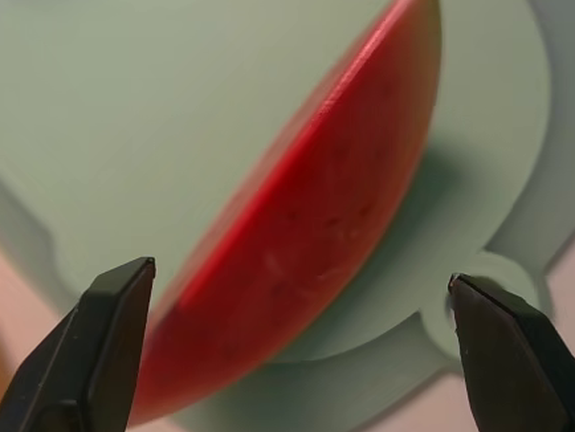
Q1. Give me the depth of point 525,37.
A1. 17.2cm

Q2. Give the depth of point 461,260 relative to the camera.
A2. 17.1cm

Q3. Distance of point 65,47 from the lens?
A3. 20.4cm

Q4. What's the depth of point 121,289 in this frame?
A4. 10.0cm

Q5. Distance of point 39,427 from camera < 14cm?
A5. yep

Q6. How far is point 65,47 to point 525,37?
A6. 16.4cm

